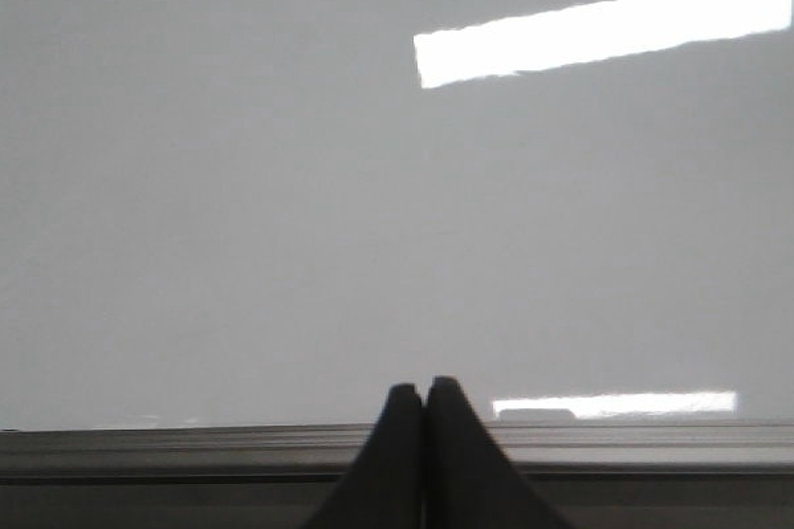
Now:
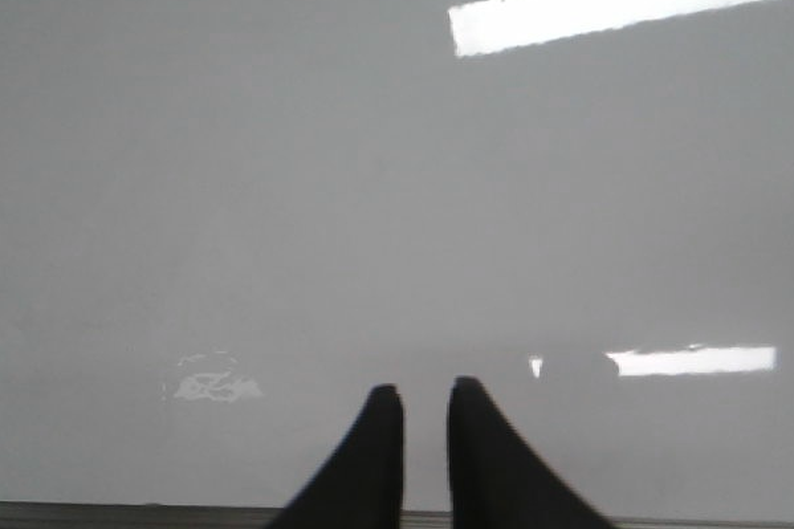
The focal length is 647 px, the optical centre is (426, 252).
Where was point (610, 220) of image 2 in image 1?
[558, 90]
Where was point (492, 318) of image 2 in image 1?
[424, 200]
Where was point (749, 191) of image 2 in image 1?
[711, 55]
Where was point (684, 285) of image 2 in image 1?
[640, 156]
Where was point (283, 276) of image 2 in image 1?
[186, 160]
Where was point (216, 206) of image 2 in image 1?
[115, 87]
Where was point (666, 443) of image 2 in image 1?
[620, 331]
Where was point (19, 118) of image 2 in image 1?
out of view
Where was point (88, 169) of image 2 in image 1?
out of view
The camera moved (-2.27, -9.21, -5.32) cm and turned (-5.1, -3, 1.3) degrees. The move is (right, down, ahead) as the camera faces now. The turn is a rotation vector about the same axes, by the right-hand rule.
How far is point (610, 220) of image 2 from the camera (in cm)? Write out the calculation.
Match in image 1: (558, 90)
Lens distortion: small
Corrected for the turn = (558, 90) rotated by (5.1, 3, -1.3) degrees = (593, 21)
Shift in y = 21 - 220 = -199 px
Pixels from centre = 21 - 252 = -231 px
Depth = (focal length * move down - pixels from centre * move ahead) / shift = (647 * (-9.21) - (-231) * (-5.32)) / (-199) = (-5958.87 - 1228.92) / (-199) = -7187.79 / (-199) = 36.1 cm
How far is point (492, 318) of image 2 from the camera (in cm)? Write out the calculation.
Match in image 1: (424, 200)
Lens distortion: small
Corrected for the turn = (424, 200) rotated by (5.1, 3, -1.3) degrees = (456, 141)
Shift in y = 141 - 318 = -177 px
Pixels from centre = 141 - 252 = -111 px
Depth = (focal length * move down - pixels from centre * move ahead) / shift = (647 * (-9.21) - (-111) * (-5.32)) / (-177) = (-5958.87 - 590.52) / (-177) = -6549.39 / (-177) = 37.0 cm
